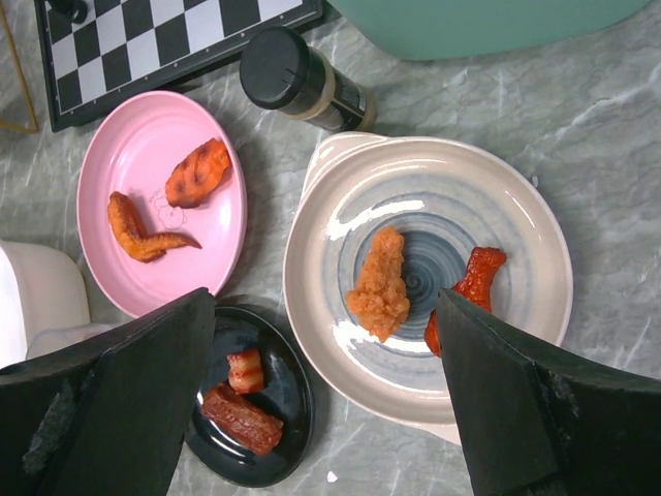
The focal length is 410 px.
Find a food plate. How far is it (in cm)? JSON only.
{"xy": [450, 196], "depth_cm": 26.1}
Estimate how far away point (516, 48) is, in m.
0.237
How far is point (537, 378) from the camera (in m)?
0.073
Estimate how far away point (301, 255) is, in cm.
30.1
